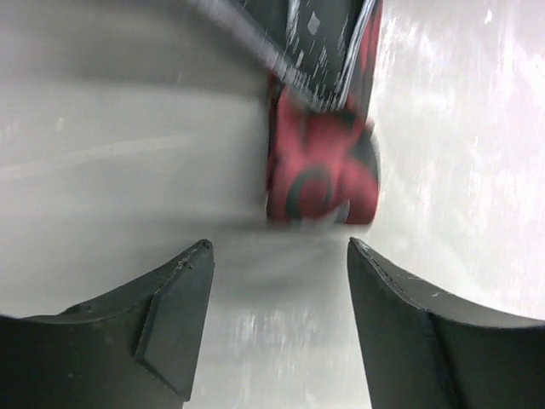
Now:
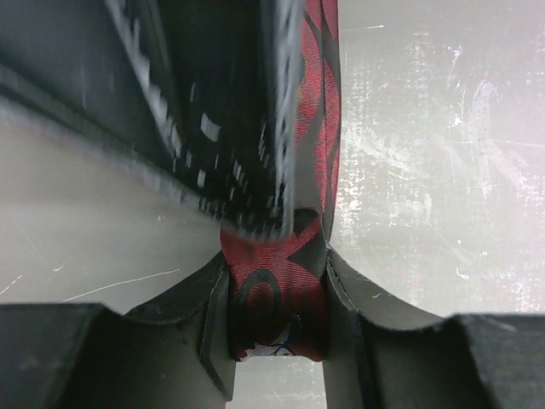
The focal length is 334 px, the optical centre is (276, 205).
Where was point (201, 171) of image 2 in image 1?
moved
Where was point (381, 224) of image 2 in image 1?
[405, 114]
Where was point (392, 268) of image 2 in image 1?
[411, 161]
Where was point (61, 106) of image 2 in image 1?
moved
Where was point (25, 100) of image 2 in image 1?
moved
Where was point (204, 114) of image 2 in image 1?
moved
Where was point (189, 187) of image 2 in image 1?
moved
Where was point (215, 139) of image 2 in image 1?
moved
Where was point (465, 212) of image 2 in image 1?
[485, 111]
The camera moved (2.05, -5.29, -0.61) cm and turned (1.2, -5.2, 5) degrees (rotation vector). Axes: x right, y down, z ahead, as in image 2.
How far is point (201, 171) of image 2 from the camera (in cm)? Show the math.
Match in image 1: it moved, so can't triangulate
Depth by eye: about 7.1 cm
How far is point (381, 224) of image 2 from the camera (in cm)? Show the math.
Match in image 1: (405, 114)
Lens distortion: small
With the camera's turn undone = (405, 114) rotated by (-1.2, 5.2, -5) degrees = (432, 105)
Parallax in y = 105 - 224 = -119 px
Pixels from centre = 105 - 205 = -100 px
Depth = (focal length * move down - pixels from centre * move ahead) / parallax = (334 * (-5.29) - (-100) * (-0.61)) / (-119) = (-1766.86 - 61) / (-119) = -1827.86 / (-119) = 15.4 cm
